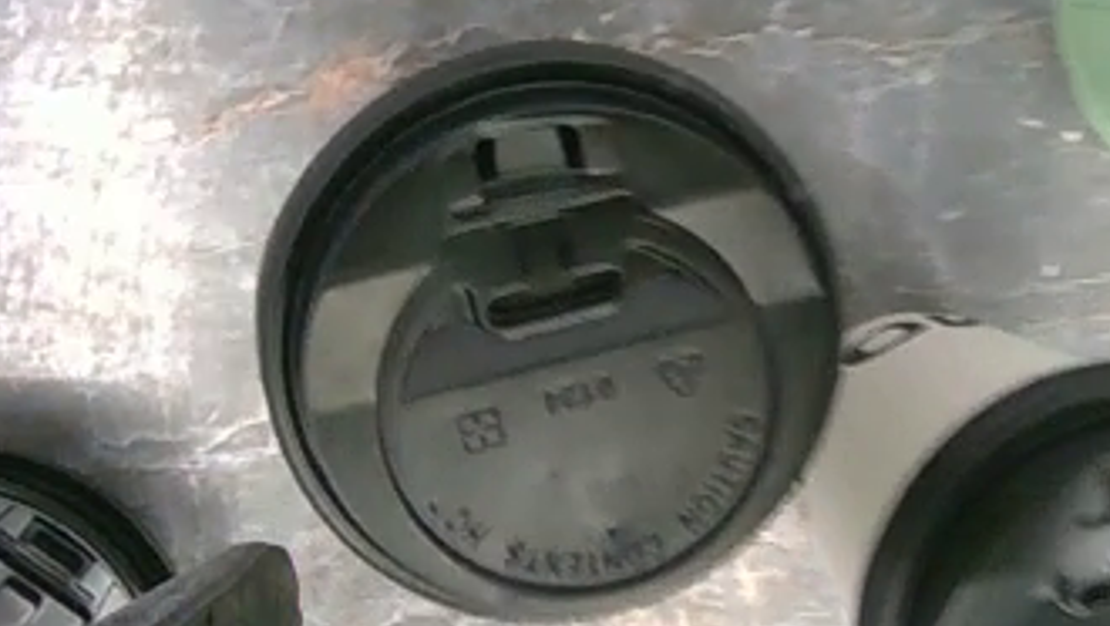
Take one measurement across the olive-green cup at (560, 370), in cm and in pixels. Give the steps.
True span ≈ 8.7 cm
Opposite edges: (470, 55), (627, 605)
Apparent span = √((627 - 470)² + (605 - 55)²) = 572 px
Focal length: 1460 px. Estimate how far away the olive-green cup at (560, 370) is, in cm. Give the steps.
Depth = focal length × true span / apparent span = 1460 × 8.7 / 572 = 22.2 cm
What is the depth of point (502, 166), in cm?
20.2
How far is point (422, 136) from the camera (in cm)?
20.0
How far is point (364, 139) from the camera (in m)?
0.20
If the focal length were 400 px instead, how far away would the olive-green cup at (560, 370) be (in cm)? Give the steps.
Depth = focal length × true span / apparent span = 400 × 8.7 / 572 = 6.1 cm
